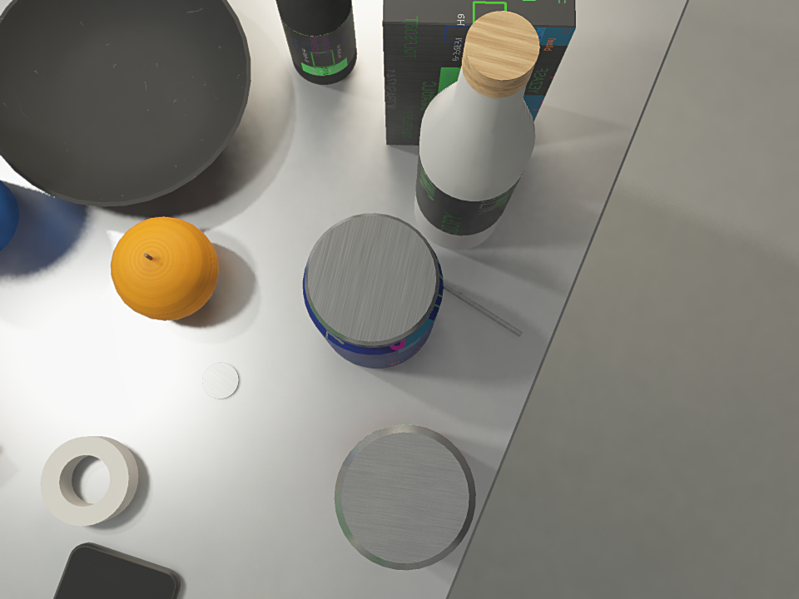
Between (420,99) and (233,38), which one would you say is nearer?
(420,99)

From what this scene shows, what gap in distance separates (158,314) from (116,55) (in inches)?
8.03

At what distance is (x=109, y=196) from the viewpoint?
507 millimetres

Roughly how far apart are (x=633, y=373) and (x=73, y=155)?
1.015m

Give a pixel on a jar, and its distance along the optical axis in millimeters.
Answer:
[373, 289], 406 millimeters

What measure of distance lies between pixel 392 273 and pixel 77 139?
277mm

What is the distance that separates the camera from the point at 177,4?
541 mm

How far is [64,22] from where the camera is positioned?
54.1cm

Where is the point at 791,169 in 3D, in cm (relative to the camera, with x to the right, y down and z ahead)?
(69.6, -23.1, 136.6)

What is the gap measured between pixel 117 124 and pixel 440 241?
24.3 centimetres

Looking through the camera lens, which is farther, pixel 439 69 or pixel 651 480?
pixel 651 480

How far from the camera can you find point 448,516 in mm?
397

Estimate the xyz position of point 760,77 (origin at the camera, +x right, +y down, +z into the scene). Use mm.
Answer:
(653, -401, 1395)

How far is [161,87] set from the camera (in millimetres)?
548

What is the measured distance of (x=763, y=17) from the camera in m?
1.414

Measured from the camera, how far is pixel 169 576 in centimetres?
48.8

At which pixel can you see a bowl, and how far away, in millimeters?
[119,94], 547 millimeters

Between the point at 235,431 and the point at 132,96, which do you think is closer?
the point at 235,431

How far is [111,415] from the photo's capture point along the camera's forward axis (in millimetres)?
513
